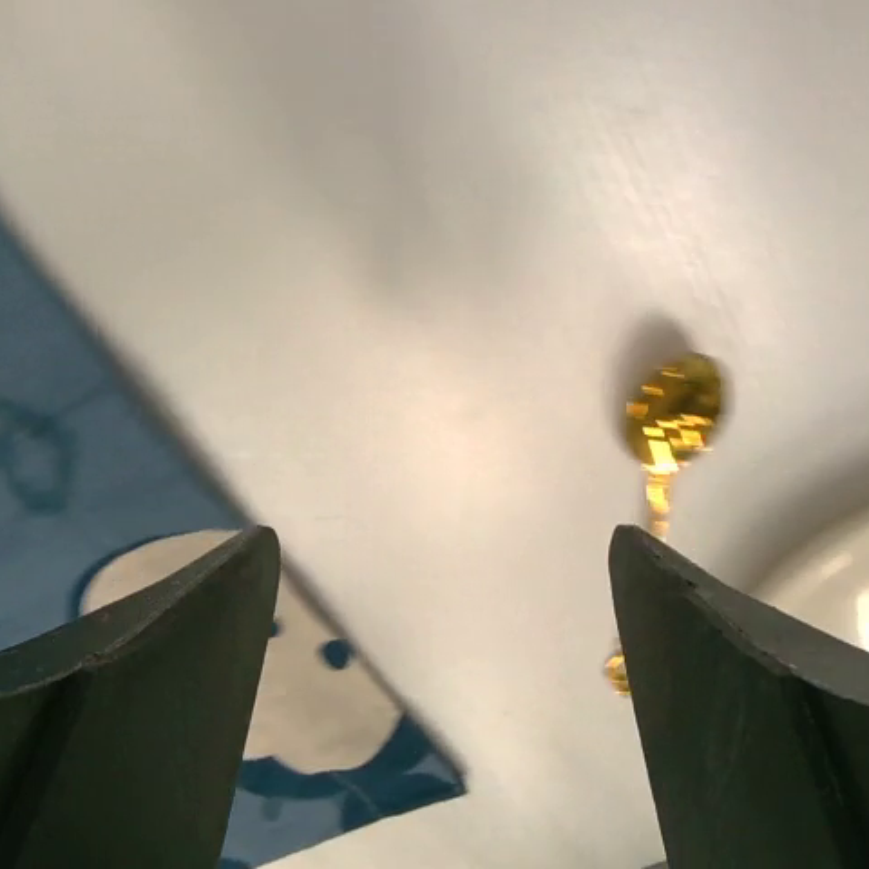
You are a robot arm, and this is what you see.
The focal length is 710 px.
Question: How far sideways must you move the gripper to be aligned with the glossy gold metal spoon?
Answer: Right: 7.5cm

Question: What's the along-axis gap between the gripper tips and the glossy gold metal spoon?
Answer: 7.8cm

